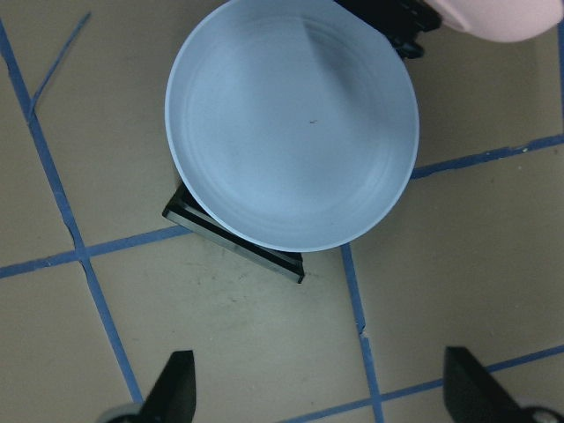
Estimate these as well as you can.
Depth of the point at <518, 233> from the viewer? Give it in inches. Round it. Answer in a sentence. The point at <518, 233> appears at a camera distance of 16 inches.
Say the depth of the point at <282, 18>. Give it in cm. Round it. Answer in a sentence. Along the camera's viewing axis, the point at <282, 18> is 32 centimeters out.
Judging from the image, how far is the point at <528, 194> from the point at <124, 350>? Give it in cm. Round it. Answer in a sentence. The distance from the point at <528, 194> to the point at <124, 350> is 42 centimeters.
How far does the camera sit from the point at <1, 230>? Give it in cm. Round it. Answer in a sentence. The distance between the lens and the point at <1, 230> is 36 centimeters.
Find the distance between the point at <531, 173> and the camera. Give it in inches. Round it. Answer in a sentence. The distance from the camera to the point at <531, 173> is 16 inches.
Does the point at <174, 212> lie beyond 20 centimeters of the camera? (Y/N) Y
